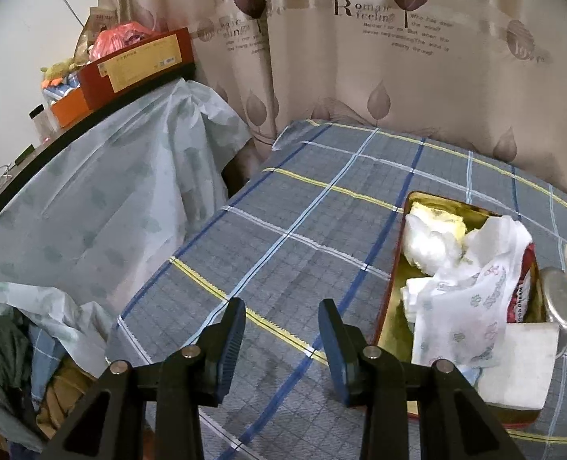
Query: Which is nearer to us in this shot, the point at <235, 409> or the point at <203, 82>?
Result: The point at <235, 409>
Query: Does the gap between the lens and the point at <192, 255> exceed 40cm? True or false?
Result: False
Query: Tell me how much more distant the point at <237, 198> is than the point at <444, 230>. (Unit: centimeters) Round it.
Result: 13cm
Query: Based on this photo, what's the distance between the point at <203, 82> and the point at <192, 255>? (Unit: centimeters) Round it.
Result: 64cm
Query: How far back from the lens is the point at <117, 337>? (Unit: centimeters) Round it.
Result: 22cm
